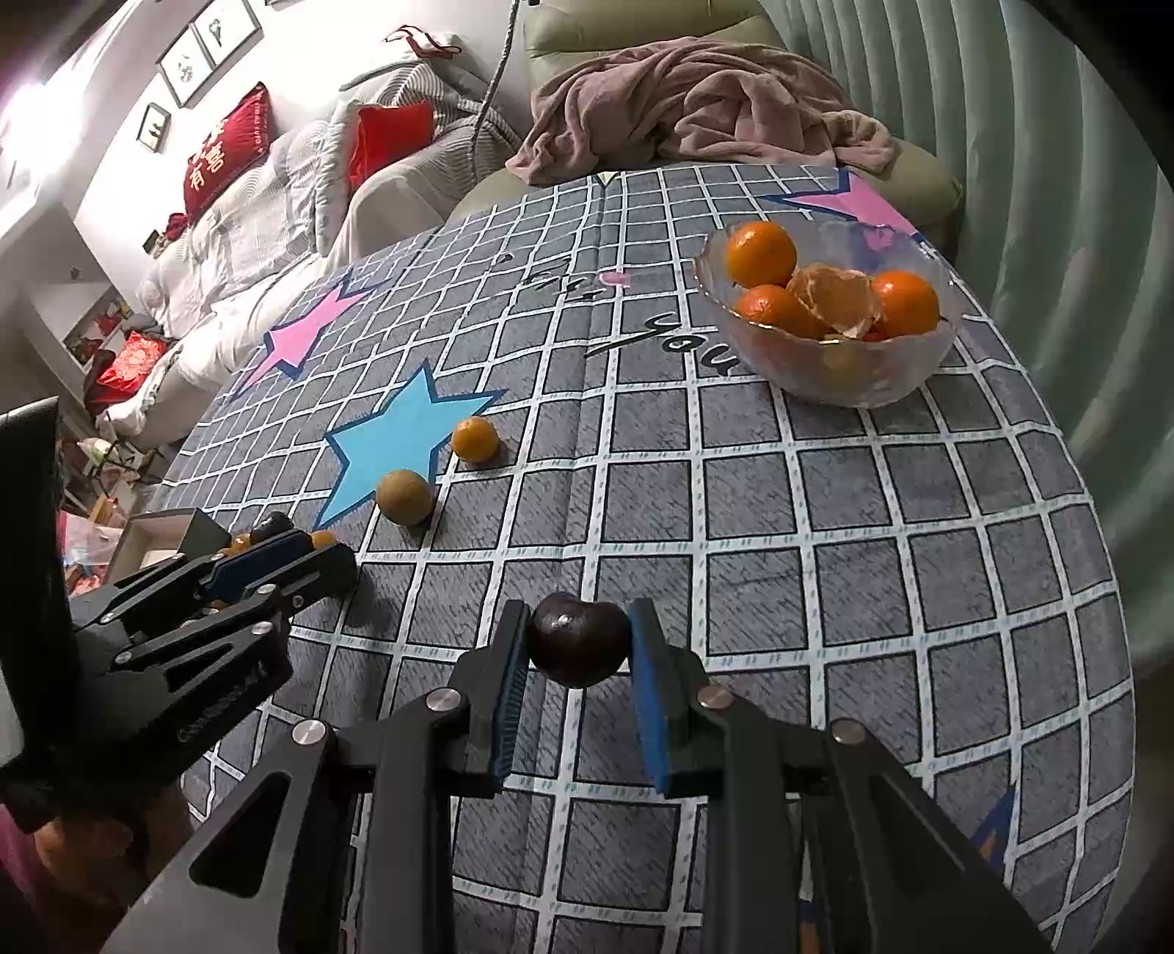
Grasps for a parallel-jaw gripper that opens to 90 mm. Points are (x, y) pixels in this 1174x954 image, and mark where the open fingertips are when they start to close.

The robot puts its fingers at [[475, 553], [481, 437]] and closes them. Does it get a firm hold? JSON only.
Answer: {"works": false, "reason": "misses"}

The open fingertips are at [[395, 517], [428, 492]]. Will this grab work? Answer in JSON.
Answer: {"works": false, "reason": "too_narrow"}

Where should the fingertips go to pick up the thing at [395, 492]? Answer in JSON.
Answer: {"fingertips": [[379, 543], [447, 471]]}

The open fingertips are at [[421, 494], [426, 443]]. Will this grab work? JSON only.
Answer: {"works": false, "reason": "misses"}

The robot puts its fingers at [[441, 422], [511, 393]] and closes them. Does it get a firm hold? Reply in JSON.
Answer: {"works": false, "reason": "misses"}

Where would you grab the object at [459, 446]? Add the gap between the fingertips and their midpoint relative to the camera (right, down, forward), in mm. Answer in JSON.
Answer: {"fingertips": [[426, 457], [538, 434]], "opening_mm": 61, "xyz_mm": [-47, -27, 213]}

